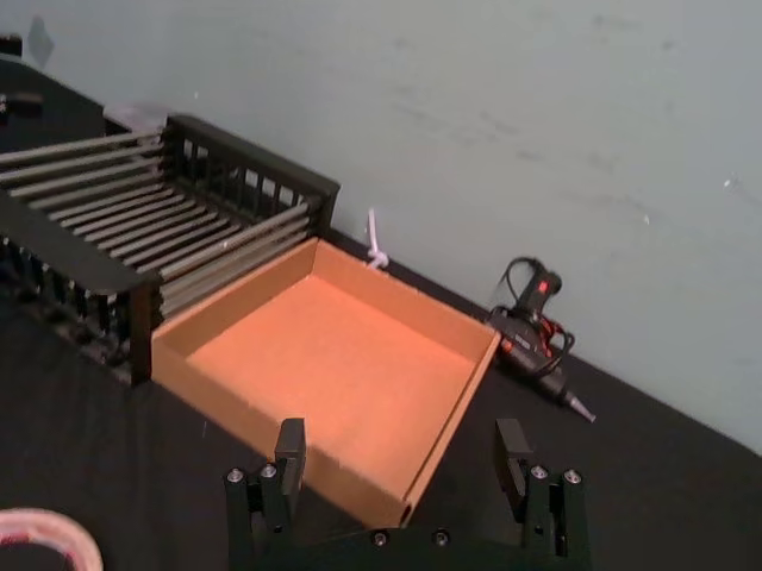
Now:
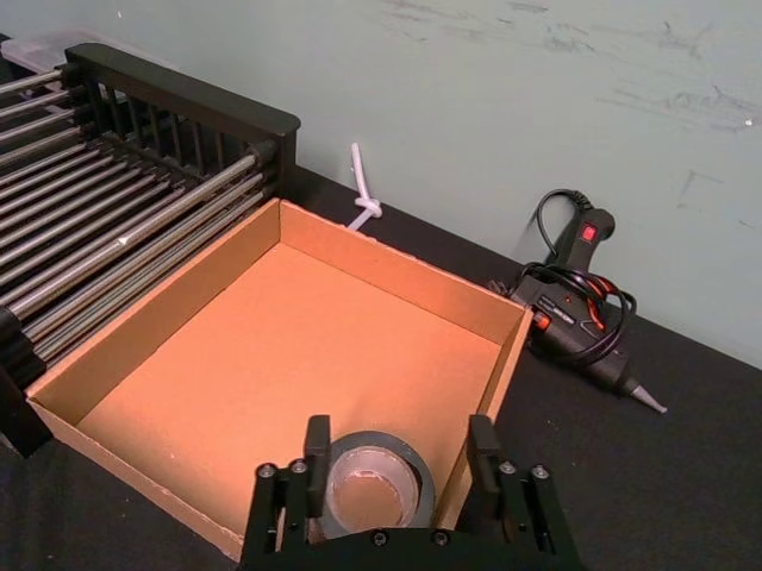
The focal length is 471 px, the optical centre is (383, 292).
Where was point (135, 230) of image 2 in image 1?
[232, 239]
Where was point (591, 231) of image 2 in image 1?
[544, 285]
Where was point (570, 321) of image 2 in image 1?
[527, 347]
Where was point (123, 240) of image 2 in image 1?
[224, 243]
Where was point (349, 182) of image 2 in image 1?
[362, 239]
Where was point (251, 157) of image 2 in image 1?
[305, 204]
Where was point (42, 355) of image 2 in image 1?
[163, 312]
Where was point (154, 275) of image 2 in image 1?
[232, 275]
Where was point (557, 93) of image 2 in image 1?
[524, 187]
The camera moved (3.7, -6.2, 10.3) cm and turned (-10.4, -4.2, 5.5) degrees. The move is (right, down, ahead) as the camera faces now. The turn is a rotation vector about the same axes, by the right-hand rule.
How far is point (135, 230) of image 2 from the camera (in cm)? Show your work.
In image 1: (232, 239)
Lens distortion: small
Corrected for the turn = (232, 239) rotated by (10.4, 4.2, -5.5) degrees = (256, 165)
Disparity in x = 256 - 135 = 121 px
Pixels from centre = 256 - 383 = -127 px
Depth = (focal length * move right - pixels from centre * move ahead) / disparity = (471 * 3.7 - (-127) * 10.3) / 121 = (1742.7 - (-1308.1)) / 121 = 3050.8 / 121 = 25.2 cm
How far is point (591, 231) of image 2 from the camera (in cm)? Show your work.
In image 1: (544, 285)
Lens distortion: small
Corrected for the turn = (544, 285) rotated by (10.4, 4.2, -5.5) degrees = (582, 179)
Disparity in y = 179 - 231 = -52 px
Pixels from centre = 179 - 292 = -113 px
Depth = (focal length * move down - pixels from centre * move ahead) / disparity = (471 * (-6.2) - (-113) * 10.3) / (-52) = (-2920.2 - (-1163.9)) / (-52) = -1756.3 / (-52) = 33.8 cm
